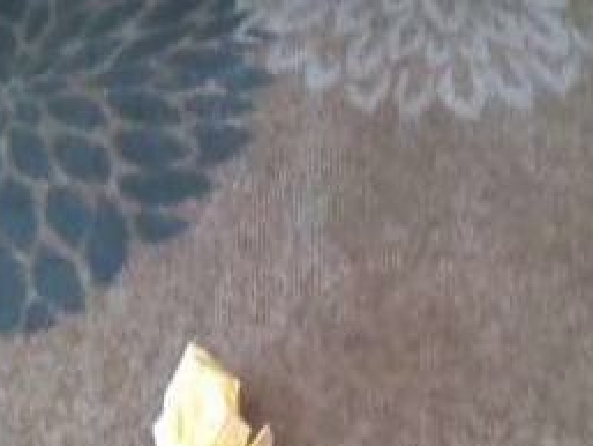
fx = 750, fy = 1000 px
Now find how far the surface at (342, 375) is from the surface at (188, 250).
roughly 12.3 cm
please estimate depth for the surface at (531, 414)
That's 37.1 cm.
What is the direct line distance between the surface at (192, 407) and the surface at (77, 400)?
Just about 8.2 cm.
